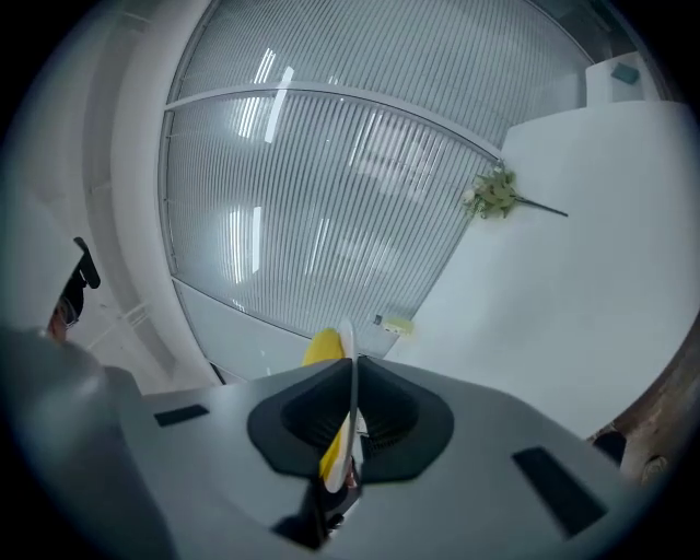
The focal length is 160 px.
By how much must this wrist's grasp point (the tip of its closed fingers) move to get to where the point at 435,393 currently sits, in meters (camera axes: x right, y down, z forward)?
(0.043, -0.003, -0.049)

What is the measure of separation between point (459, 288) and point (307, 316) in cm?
70.1

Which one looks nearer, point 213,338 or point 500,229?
point 500,229

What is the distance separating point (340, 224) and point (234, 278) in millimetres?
650

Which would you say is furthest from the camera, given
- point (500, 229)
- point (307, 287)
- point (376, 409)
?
point (307, 287)

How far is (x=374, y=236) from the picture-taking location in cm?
60.3

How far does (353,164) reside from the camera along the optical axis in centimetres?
49.2

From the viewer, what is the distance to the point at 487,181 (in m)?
0.338

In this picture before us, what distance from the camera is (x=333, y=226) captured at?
0.603 metres

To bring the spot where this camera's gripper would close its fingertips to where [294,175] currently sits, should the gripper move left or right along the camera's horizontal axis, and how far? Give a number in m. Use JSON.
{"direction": "left", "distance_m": 0.200}

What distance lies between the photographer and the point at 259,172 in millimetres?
521

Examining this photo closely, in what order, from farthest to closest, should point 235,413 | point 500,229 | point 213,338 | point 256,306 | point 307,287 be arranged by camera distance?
point 213,338
point 256,306
point 307,287
point 500,229
point 235,413

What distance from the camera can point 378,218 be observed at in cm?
57.0

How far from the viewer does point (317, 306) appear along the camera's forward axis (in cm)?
79.2

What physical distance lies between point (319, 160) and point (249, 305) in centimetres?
82.8

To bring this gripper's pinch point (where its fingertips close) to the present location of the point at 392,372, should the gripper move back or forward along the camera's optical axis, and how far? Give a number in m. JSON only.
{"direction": "back", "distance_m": 0.025}

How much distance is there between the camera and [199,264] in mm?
773

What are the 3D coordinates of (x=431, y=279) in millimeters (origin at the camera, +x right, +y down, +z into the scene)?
(331, 9, 653)

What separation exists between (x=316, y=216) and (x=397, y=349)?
2.340 ft

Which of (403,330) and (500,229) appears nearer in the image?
(500,229)

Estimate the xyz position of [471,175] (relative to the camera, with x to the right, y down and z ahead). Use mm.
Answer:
(419, -357, 449)

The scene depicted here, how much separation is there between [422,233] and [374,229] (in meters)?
0.180

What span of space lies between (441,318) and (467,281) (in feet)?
0.516

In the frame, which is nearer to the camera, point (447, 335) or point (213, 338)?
point (447, 335)

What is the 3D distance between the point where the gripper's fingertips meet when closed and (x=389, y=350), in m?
0.848

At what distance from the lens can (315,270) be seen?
27.53 inches

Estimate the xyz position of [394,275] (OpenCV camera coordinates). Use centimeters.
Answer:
(17.2, -0.9, 66.7)
